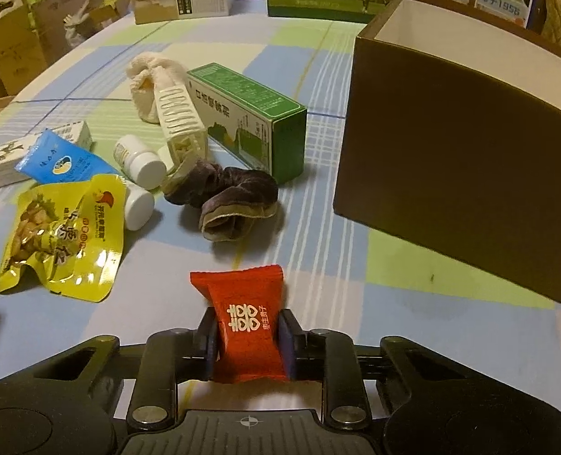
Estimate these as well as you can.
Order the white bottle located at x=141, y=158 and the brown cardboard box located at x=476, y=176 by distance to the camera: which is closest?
brown cardboard box
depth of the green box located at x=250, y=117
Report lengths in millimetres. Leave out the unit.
213
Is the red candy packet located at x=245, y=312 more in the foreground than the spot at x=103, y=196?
Yep.
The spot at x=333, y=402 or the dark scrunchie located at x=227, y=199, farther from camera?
dark scrunchie located at x=227, y=199
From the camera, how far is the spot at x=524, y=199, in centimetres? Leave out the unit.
14.6
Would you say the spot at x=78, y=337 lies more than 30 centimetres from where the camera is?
Nope.
